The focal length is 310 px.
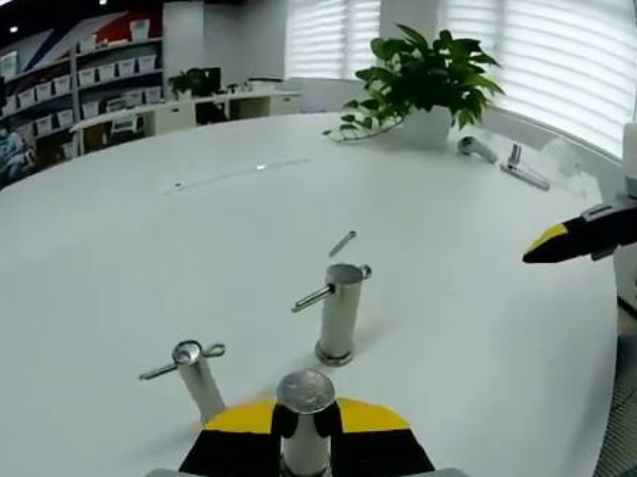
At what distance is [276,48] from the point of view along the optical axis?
381.2 centimetres

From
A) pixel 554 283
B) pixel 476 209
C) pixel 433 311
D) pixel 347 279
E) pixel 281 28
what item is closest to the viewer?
pixel 347 279

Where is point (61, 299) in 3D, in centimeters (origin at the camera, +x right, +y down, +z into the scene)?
(-24.0, 5.0, 20.5)

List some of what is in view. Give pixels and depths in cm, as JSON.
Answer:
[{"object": "held pin", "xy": [304, 428], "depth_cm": 9.1}]

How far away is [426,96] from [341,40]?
2.955 metres

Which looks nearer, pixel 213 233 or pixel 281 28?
pixel 213 233

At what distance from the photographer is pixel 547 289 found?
0.263 meters

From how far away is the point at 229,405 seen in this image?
14.9cm

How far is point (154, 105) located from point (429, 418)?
3130 mm

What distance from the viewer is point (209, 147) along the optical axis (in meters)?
0.680

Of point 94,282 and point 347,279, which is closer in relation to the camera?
point 347,279

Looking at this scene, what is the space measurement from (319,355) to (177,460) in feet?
0.358

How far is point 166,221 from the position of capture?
0.338 m

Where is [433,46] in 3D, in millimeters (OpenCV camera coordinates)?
(325, -544, 687)

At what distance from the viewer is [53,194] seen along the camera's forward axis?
0.443 metres

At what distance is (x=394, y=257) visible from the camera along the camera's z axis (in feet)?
0.969

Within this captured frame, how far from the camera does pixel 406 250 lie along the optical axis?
0.307m

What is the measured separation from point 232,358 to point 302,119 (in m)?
1.035
